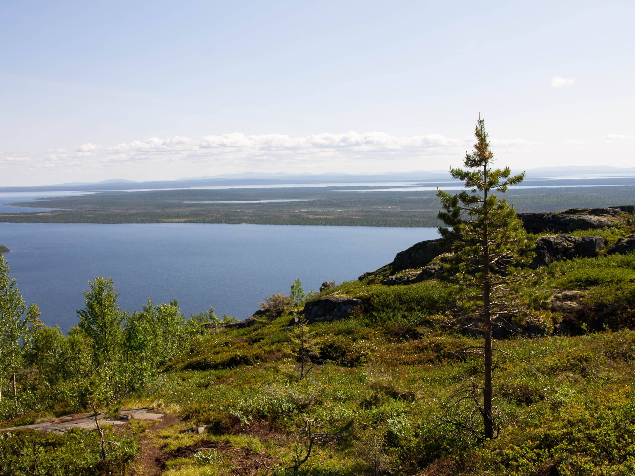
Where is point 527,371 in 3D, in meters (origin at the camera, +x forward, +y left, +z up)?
(12.64, -6.75, -4.32)

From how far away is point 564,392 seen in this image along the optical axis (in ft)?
32.3

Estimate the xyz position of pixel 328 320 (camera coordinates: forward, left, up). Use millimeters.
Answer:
(24007, -643, -5217)

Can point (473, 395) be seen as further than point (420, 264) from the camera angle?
No

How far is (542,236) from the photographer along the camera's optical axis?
2588 cm

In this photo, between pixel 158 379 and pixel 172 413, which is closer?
pixel 172 413

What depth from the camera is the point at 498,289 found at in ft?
28.8

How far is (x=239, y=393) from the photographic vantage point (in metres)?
15.2

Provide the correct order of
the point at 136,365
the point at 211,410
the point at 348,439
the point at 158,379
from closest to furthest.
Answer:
the point at 348,439
the point at 211,410
the point at 158,379
the point at 136,365

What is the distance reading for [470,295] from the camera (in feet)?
29.6

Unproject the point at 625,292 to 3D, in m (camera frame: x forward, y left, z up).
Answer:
(17.13, -13.30, -2.39)

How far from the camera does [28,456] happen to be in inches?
358

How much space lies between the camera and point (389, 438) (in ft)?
32.8

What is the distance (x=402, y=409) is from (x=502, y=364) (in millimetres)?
4635

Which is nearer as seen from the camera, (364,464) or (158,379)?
(364,464)

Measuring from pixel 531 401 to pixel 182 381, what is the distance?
1607 centimetres

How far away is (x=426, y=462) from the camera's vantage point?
8.94 meters

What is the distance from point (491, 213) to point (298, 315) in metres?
20.7

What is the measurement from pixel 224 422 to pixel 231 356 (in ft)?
35.1

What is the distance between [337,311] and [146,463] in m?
15.7

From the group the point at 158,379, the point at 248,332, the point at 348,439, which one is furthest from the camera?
the point at 248,332

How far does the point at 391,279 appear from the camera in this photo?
28056 millimetres

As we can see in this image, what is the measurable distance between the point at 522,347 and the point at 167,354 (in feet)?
113
